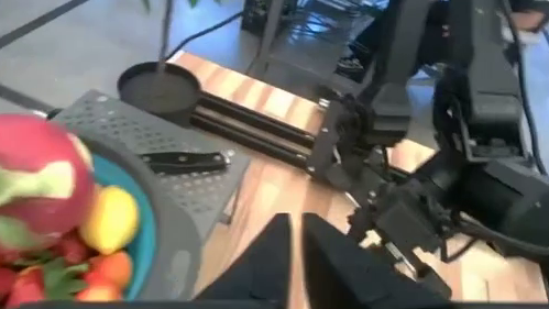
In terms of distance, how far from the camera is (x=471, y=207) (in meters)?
0.342

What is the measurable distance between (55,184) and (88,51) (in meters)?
2.101

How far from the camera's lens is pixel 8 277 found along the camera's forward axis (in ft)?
0.651

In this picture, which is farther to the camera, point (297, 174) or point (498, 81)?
point (297, 174)

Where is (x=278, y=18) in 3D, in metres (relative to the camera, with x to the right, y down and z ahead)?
(0.021, -0.669, 1.770)

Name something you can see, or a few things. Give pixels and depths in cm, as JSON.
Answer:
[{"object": "fruit", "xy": [9, 179], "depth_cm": 17.4}]

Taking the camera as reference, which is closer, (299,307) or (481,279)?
(299,307)

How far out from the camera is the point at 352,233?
1.293ft

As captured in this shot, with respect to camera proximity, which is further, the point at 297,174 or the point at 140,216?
the point at 297,174

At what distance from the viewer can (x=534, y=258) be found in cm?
58.4

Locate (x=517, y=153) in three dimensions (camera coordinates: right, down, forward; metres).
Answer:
(0.234, -0.001, 0.344)

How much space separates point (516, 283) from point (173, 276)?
56.4 centimetres

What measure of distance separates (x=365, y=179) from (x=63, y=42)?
2.057 m

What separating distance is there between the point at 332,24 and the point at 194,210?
2390 mm

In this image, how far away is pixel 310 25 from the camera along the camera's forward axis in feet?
7.922

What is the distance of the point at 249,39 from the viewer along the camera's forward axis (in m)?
2.396

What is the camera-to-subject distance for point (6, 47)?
6.070 feet

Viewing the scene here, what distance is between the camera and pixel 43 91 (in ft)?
5.589
